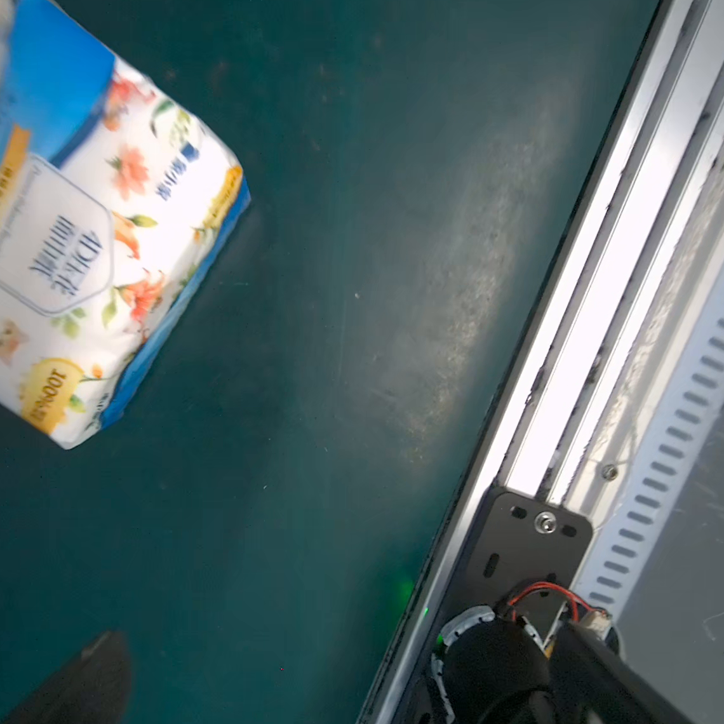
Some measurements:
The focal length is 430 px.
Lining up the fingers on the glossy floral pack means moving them 9.1 cm left and 7.3 cm up.
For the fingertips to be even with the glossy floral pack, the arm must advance 9.7 cm.
